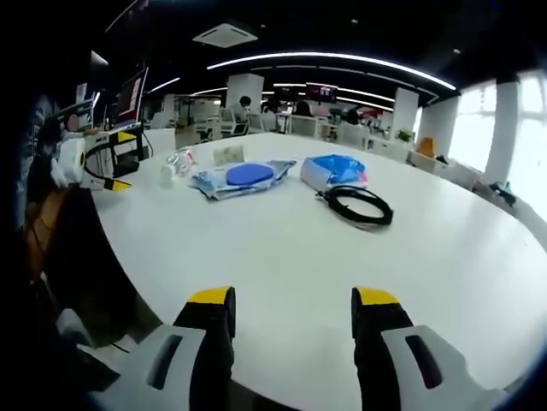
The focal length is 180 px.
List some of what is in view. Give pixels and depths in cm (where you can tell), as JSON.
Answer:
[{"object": "counter", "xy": [282, 249], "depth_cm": 21.3}, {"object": "cable", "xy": [356, 205]}]

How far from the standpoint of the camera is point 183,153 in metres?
0.382

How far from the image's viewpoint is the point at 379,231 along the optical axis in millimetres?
268

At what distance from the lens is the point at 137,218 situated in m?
0.220

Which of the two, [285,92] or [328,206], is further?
[285,92]

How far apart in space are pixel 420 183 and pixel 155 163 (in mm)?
996

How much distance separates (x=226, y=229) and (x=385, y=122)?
661.3cm

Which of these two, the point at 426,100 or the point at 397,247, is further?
the point at 426,100

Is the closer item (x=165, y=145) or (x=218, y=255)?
(x=218, y=255)

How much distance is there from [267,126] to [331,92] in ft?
4.924

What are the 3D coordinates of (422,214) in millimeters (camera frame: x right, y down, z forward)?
(317, 12, 344)

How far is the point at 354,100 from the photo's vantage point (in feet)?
16.615

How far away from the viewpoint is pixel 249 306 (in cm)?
14.2

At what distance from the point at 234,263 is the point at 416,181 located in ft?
2.421

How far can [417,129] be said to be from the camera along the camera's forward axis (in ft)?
15.149

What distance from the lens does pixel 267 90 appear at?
17.974 ft

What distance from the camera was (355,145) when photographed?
8.630ft

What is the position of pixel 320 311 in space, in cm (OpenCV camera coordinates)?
(2.8, 9.3, 14.4)
